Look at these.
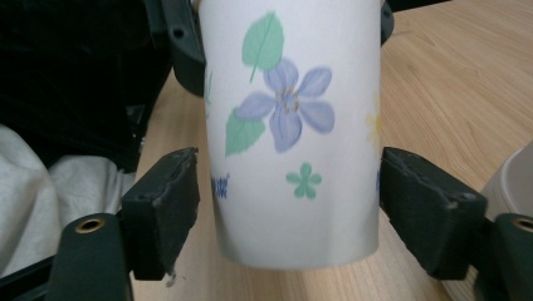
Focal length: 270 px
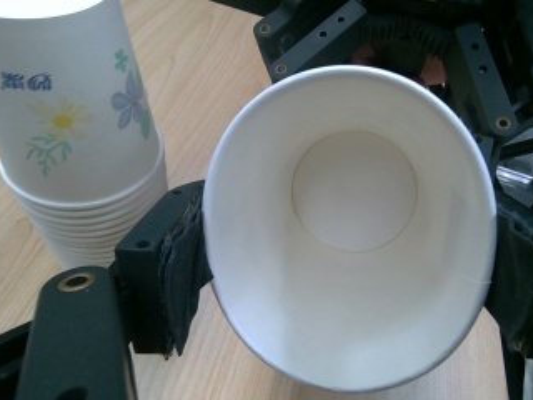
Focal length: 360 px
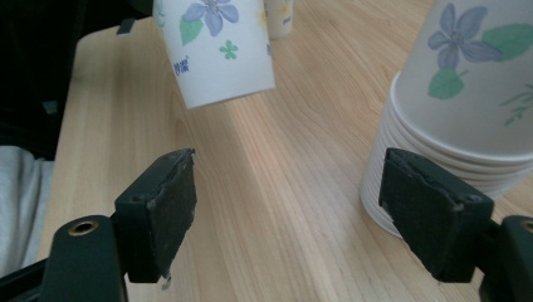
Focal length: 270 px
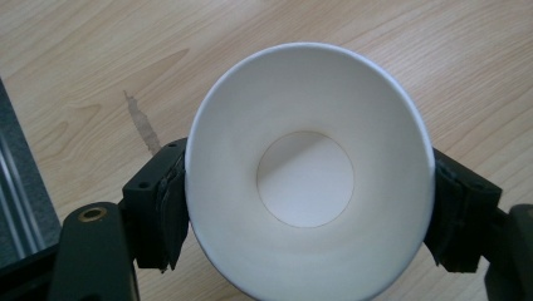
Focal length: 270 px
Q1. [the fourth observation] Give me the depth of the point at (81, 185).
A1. Measured from the camera, the point at (81, 185) is 17.2 centimeters away.

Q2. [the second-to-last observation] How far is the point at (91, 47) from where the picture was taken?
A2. From where the picture was taken, the point at (91, 47) is about 39.6 centimeters away.

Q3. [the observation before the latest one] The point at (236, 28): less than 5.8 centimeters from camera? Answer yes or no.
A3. no

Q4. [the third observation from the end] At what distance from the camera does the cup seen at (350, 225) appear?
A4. From the lens, the cup seen at (350, 225) is about 13.7 centimeters away.

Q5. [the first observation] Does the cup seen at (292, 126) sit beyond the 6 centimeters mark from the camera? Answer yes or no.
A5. yes

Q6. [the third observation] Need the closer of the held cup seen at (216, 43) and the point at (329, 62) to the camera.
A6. Of the held cup seen at (216, 43) and the point at (329, 62), the shallower in depth is the held cup seen at (216, 43).

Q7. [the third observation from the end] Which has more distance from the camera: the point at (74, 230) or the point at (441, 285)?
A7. Depth comparison of the point at (441, 285) and the point at (74, 230): the farther is the point at (74, 230).

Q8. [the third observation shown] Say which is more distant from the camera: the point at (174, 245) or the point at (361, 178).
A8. In terms of distance to the camera, between the point at (174, 245) and the point at (361, 178) the larger belongs to the point at (361, 178).

